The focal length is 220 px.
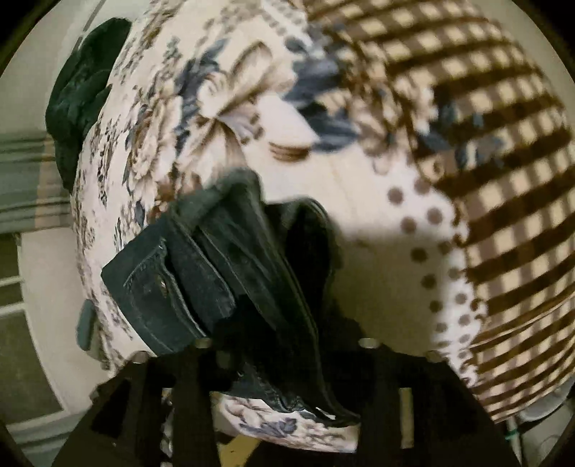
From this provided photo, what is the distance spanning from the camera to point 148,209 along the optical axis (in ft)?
0.97

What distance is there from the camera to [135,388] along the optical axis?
4.4cm

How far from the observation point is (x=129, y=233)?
356 millimetres
